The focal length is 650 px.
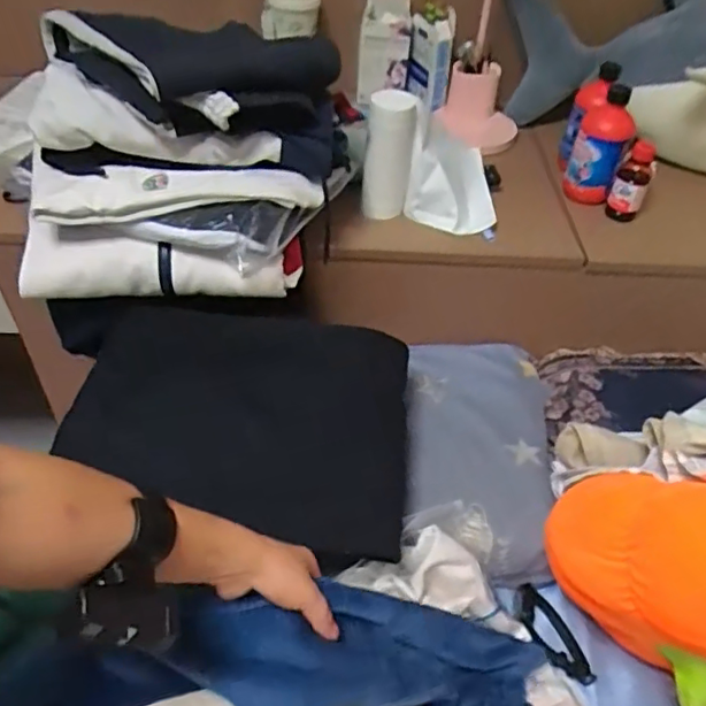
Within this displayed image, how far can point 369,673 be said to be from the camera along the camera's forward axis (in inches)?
21.50

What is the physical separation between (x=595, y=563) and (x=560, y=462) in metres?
0.224

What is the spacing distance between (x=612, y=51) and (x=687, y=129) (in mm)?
184

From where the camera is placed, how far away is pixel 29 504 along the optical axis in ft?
1.172

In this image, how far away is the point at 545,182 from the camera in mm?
1024

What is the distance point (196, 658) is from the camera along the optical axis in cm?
51.9

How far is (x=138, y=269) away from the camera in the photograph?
0.761 metres

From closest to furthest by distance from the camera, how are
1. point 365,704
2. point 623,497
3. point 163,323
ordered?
point 365,704, point 623,497, point 163,323

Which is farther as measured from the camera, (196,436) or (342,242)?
(342,242)

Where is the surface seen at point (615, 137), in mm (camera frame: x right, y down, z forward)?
(358, -294, 881)

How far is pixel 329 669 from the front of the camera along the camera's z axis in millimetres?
530

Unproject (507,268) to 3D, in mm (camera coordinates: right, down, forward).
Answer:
(208, -114, 869)

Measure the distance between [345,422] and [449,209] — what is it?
36.0 centimetres

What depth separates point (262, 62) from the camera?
736 mm

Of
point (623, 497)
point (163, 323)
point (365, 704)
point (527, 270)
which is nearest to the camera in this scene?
point (365, 704)

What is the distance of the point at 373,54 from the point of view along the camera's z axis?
109.0 cm

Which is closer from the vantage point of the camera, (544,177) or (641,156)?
(641,156)

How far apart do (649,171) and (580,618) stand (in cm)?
58.8

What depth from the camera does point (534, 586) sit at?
0.771 m

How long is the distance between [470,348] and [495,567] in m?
0.326

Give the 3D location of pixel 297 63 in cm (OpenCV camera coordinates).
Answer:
(-6.4, -33.0, 73.7)

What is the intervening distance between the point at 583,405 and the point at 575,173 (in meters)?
0.333

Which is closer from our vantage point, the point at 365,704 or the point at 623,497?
the point at 365,704
